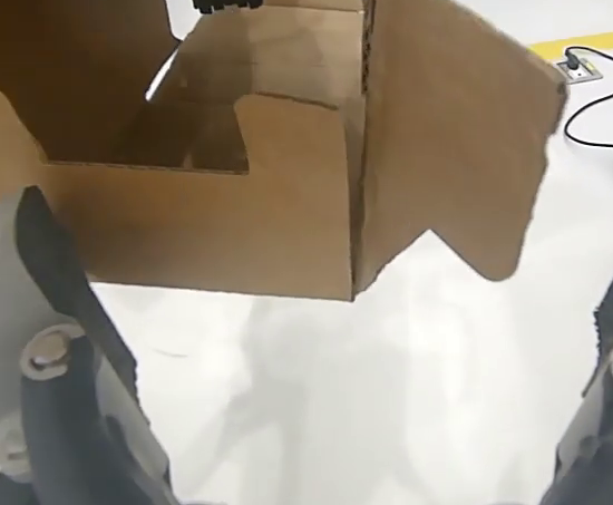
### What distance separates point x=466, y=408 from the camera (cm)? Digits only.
27.9

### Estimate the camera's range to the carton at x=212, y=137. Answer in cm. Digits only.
16.8

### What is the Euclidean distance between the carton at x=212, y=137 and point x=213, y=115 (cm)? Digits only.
1.3

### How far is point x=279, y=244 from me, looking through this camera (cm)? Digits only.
11.2

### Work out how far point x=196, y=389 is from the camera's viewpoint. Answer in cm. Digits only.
30.0

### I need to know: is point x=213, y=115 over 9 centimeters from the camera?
yes

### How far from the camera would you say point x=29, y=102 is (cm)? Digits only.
12.0

